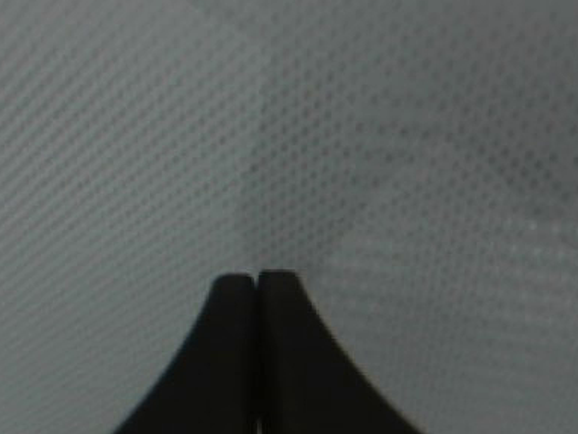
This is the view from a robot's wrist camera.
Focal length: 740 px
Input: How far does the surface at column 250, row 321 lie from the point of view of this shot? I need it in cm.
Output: About 10.2 cm
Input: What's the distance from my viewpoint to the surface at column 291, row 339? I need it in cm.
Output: About 9.6 cm
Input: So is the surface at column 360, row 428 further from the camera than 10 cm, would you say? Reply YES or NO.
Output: NO
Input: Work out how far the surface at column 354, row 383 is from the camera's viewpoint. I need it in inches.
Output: About 3.4 in
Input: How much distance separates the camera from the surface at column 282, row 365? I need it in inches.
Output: About 3.6 in
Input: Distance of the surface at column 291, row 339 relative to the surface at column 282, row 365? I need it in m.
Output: About 0.006 m
